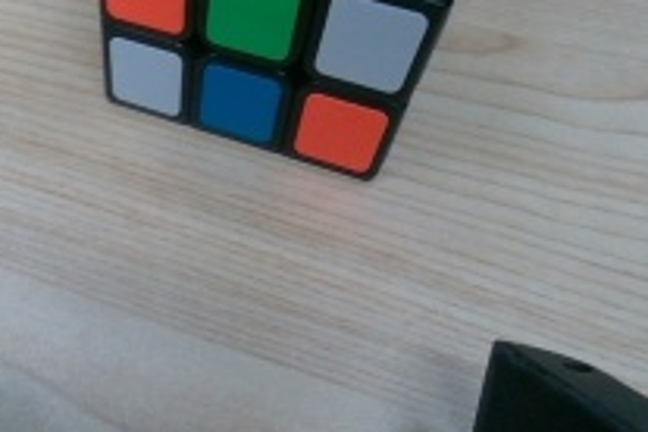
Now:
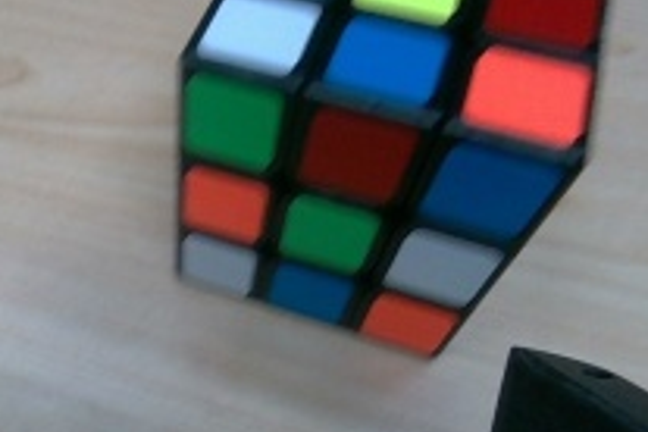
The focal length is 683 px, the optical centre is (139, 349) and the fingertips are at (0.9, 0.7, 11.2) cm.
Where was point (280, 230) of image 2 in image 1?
[204, 9]
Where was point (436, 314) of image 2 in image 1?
[368, 116]
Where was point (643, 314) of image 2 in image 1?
[591, 147]
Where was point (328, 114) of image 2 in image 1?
out of view
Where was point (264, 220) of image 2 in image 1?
out of view
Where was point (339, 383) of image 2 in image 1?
[270, 202]
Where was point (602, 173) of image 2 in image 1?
[558, 21]
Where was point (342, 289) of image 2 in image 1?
[272, 91]
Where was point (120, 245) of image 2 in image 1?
[51, 72]
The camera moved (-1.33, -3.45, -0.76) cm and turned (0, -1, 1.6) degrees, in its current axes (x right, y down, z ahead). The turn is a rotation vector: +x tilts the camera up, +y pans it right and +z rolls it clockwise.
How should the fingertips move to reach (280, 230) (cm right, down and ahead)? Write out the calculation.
In image 1: (204, 9)
Lens distortion: small
Corrected for the turn = (204, 9) rotated by (0, 1, -1.6) degrees = (207, 7)
Shift in y = 7 - 230 = -223 px
Pixels from centre = 7 - 349 = -342 px
Depth = (focal length * move down - pixels from centre * move ahead) / shift = (683 * (-3.45) - (-342) * (-0.76)) / (-223) = (-2356.35 - 259.92) / (-223) = -2616.27 / (-223) = 11.7 cm
Right of the camera = (x - centre x) * depth / focal length = (280 - 139) * 11.7 / 683 = 2.4 cm
Down from the camera = (y - centre y) * depth / focal length = (230 - 349) * 11.7 / 683 = -2.0 cm
Offset = (right, down, depth) - fingertips = (2.4, -2.0, 11.7) - (0.9, 0.7, 11.2) = (1.5, -2.7, 0.5) cm
If I closed now, would that point be between the fingertips? no
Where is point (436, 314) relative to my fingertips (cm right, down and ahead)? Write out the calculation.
In image 1: (368, 116)
Lens distortion: small
Corrected for the turn = (368, 116) rotated by (0, 1, -1.6) degrees = (375, 108)
Shift in y = 108 - 314 = -206 px
Pixels from centre = 108 - 349 = -241 px
Depth = (focal length * move down - pixels from centre * move ahead) / shift = (683 * (-3.45) - (-241) * (-0.76)) / (-206) = (-2356.35 - 183.16) / (-206) = -2539.51 / (-206) = 12.3 cm
Right of the camera = (x - centre x) * depth / focal length = (436 - 139) * 12.3 / 683 = 5.3 cm
Down from the camera = (y - centre y) * depth / focal length = (314 - 349) * 12.3 / 683 = -0.6 cm
Offset = (right, down, depth) - fingertips = (5.3, -0.6, 12.3) - (0.9, 0.7, 11.2) = (4.4, -1.3, 1.1) cm
If I closed now, would that point be between the fingertips? maybe
